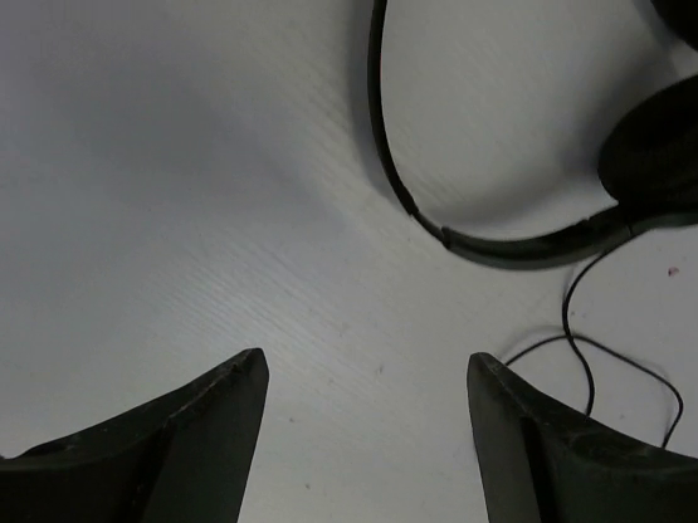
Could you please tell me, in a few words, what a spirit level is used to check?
Whether a surface is level

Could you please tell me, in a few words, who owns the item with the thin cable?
Sorry, the photo can't tell.

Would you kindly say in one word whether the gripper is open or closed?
Open

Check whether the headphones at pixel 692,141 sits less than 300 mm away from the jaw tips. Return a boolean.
True

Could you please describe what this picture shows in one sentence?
A pair of black headphones with a thin cable lies on a pale surface, with two dark gripper fingers reaching in from the bottom edge.

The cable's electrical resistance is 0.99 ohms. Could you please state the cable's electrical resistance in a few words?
0.99 ohms

